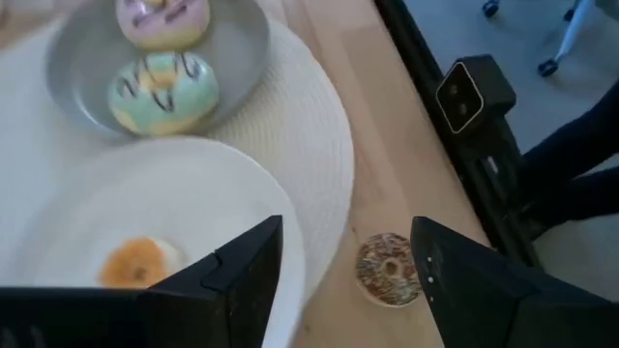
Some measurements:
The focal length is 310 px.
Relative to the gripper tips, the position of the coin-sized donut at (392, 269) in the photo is lower.
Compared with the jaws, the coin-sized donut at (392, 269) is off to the right.
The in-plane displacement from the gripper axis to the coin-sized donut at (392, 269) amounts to 4.6 cm to the right and 8.1 cm down.
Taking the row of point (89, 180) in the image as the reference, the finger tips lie below it.
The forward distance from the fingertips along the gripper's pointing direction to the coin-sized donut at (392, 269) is 8.9 cm.
